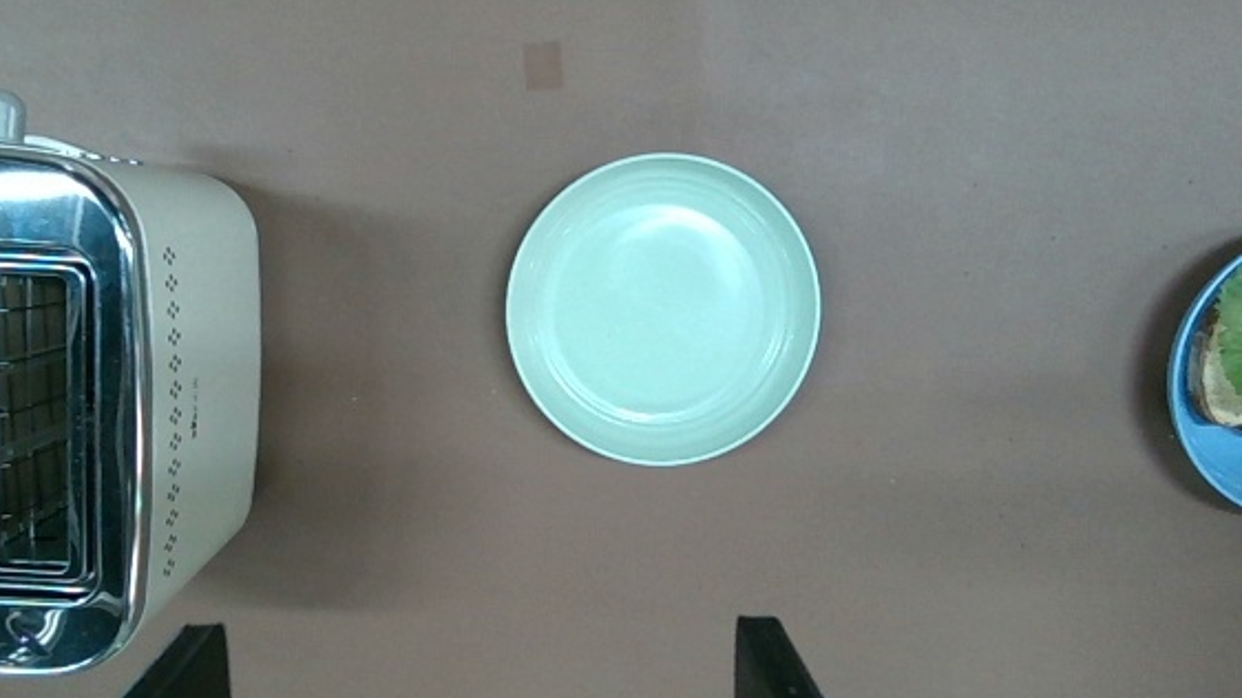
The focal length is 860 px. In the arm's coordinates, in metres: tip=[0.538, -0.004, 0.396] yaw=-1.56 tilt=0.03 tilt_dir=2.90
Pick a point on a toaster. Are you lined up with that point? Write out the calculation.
Toaster: at (96, 275)
Where the gripper would land: (531, 340)
Error right in the image ~ -0.189 m
Error up in the image ~ 0.058 m
Image right, in the arm's axes = (cos(yaw), sin(yaw)) = (cos(-1.56), sin(-1.56)) = (0.011, -1.000)
Image up, in the arm's axes = (-sin(yaw), cos(yaw)) = (1.000, 0.011)
Move = error right * image right + error up * image up = -0.189 * (0.011, -1.000) + 0.058 * (1.000, 0.011) = (0.056, 0.190) m
Target = tip + move = (0.538, -0.004) + (0.056, 0.190) = (0.594, 0.186) m
Distance to move = sqrt(0.056**2 + 0.190**2) = 0.198 m
Lined up (within 0.02 m)? 0.198 >= 0.02, so no
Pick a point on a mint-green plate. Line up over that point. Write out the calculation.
Mint-green plate: at (664, 286)
Where the gripper would land: (531, 340)
Error right in the image ~ 0.085 m
Error up in the image ~ 0.032 m
Image right, in the arm's axes = (cos(yaw), sin(yaw)) = (cos(-1.56), sin(-1.56)) = (0.011, -1.000)
Image up, in the arm's axes = (-sin(yaw), cos(yaw)) = (1.000, 0.011)
Move = error right * image right + error up * image up = 0.085 * (0.011, -1.000) + 0.032 * (1.000, 0.011) = (0.033, -0.085) m
Target = tip + move = (0.538, -0.004) + (0.033, -0.085) = (0.571, -0.089) m
Distance to move = sqrt(0.033**2 + (-0.085)**2) = 0.091 m
Lined up already (within 0.02 m)? 0.091 >= 0.02, so no
